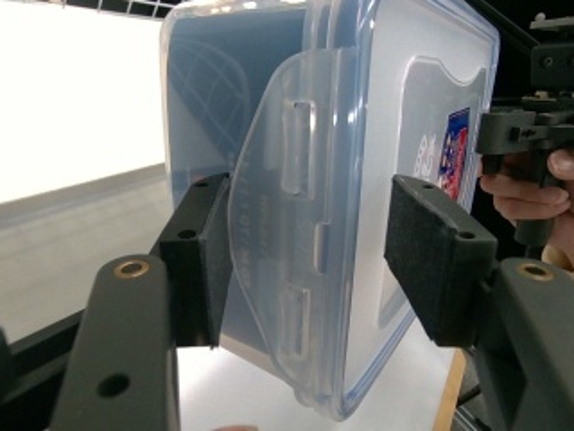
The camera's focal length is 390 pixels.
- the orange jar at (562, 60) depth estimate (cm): Not in frame.
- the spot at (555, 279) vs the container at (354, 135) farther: container at (354, 135)
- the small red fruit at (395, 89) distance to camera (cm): Small red fruit not visible.
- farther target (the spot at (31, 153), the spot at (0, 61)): spot at (0, 61)
